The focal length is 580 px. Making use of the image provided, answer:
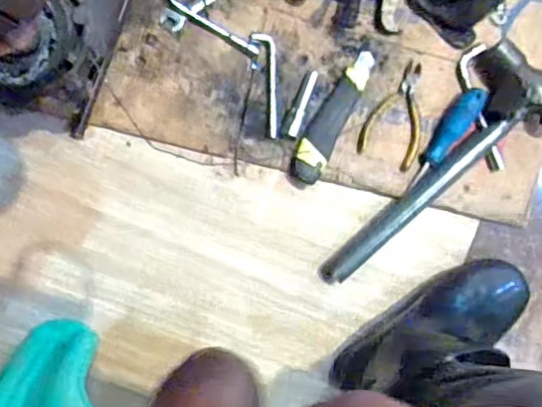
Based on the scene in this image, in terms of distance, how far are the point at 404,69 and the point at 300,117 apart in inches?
5.28

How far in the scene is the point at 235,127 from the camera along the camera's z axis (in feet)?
2.136

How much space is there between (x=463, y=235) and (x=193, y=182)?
1.081 feet

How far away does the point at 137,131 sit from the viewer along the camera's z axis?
0.645 metres

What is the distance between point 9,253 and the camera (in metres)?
0.634

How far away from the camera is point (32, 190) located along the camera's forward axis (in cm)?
63.7

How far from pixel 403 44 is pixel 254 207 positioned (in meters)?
0.254

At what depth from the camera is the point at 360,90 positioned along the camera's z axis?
654 millimetres

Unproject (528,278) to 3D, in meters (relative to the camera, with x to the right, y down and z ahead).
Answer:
(0.320, 0.093, 0.719)

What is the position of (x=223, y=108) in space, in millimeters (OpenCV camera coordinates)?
(-54, -106, 649)

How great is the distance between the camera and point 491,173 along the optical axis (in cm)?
67.7

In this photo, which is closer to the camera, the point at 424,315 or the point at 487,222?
the point at 424,315

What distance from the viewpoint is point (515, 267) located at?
70.7 cm

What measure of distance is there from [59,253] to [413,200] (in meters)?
0.402

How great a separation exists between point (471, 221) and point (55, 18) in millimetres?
506

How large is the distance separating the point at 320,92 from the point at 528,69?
230 millimetres

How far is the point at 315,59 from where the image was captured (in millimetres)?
655

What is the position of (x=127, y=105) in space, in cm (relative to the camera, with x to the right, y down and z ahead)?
(-15.9, -10.8, 64.0)

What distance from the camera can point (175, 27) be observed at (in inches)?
25.23
